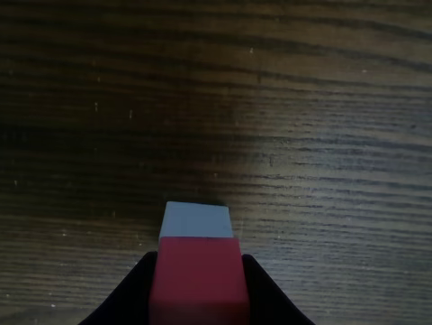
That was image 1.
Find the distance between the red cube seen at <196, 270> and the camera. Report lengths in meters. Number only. 0.078
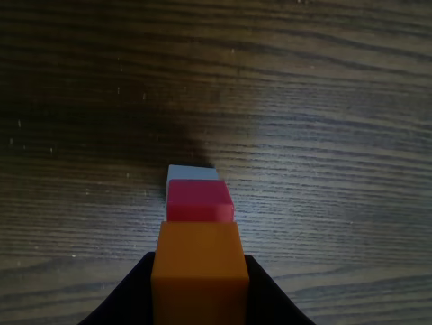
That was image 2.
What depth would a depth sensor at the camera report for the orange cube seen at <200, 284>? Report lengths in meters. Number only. 0.075
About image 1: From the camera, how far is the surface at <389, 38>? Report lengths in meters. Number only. 0.106
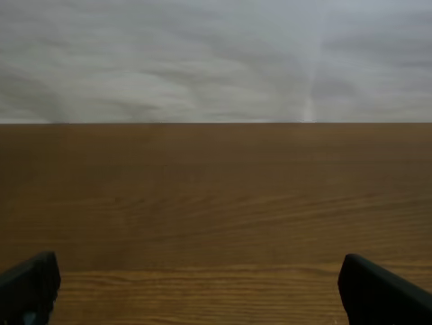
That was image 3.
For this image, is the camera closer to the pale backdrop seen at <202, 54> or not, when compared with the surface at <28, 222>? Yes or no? No.
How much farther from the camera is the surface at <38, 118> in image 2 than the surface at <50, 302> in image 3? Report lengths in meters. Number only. 0.050
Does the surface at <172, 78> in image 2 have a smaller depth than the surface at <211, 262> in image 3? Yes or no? Yes.
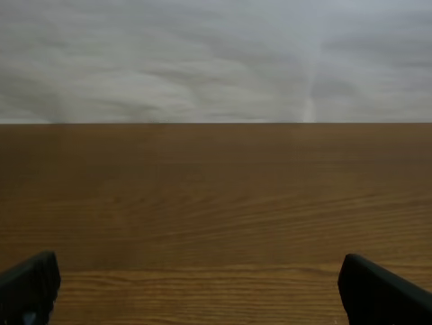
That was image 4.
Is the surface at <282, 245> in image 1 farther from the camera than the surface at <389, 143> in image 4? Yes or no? No.
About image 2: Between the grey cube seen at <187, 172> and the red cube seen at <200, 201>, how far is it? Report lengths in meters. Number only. 0.046
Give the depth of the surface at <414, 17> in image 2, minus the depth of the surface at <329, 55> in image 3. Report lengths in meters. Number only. -0.447
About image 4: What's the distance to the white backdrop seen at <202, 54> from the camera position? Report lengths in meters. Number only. 0.575
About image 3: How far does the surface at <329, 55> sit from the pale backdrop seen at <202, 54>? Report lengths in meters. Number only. 0.256
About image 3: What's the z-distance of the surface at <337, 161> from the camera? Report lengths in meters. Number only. 0.520
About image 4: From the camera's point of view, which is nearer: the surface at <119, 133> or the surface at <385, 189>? surface at <385, 189>
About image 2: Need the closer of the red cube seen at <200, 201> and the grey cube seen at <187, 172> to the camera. red cube
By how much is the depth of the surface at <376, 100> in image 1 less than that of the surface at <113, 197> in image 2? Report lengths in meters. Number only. 0.045
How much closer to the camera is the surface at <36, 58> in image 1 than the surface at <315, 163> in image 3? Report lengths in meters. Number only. 0.414
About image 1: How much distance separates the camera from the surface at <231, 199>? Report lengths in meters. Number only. 0.122
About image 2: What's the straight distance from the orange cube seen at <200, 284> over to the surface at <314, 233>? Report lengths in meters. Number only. 0.123
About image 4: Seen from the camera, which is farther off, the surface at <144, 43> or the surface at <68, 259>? surface at <144, 43>
